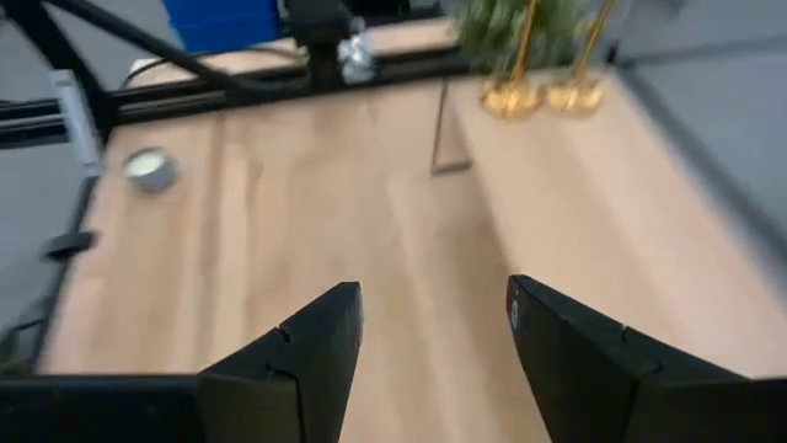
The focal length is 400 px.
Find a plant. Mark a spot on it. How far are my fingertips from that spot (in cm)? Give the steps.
Where the fingertips would meet: pixel (435, 293), depth: about 10.9 cm
Plant: pixel (490, 19), depth: about 52.3 cm
Forward = object depth - fingertip depth = 52.3 - 10.9 = 41.4 cm
Right of the fingertips: about 11.3 cm
Down from the fingertips: about -29.1 cm
Total distance = sqrt(forward^2 + right^2 + down^2) = sqrt(41.4^2 + 11.3^2 + (-29.1)^2) = 51.9 cm
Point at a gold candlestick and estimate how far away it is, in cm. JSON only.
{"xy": [509, 97], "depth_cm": 43.4}
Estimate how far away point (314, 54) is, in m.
0.64
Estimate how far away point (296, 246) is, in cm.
52.0
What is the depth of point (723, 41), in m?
2.26
